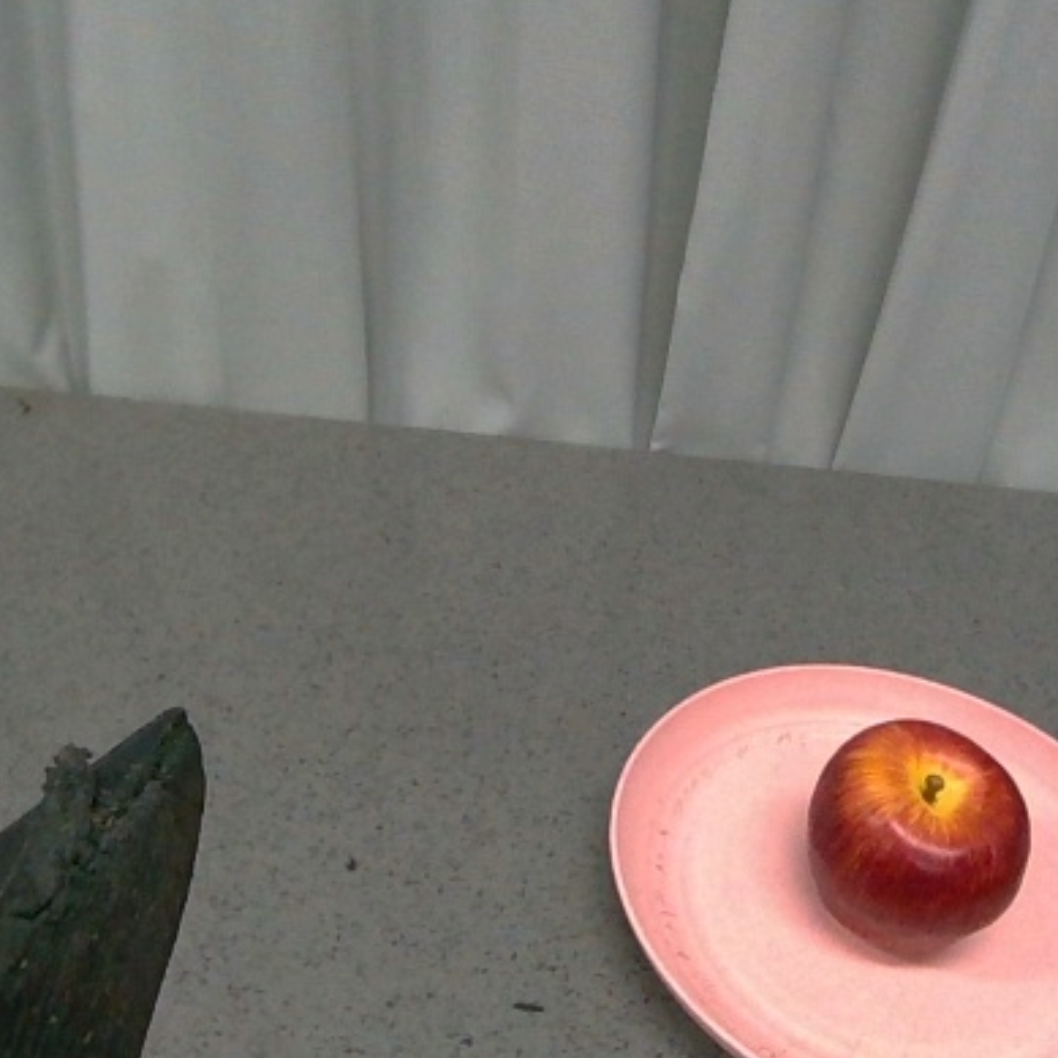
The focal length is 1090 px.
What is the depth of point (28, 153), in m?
0.71
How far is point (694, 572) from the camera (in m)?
0.63
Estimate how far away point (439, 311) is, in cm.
73.0
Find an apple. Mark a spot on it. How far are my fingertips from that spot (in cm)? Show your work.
Where the fingertips would meet: pixel (654, 749), depth ~ 10.2 cm
Apple: pixel (917, 822), depth ~ 38.6 cm
Forward = object depth - fingertip depth = 38.6 - 10.2 = 28.4 cm
Right of the fingertips ~ 12.3 cm
Down from the fingertips ~ 7.8 cm
Total distance = sqrt(forward**2 + right**2 + down**2) = sqrt(28.4**2 + 12.3**2 + 7.8**2) = 31.9 cm
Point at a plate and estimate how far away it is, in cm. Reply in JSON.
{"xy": [1026, 1037], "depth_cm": 38.5}
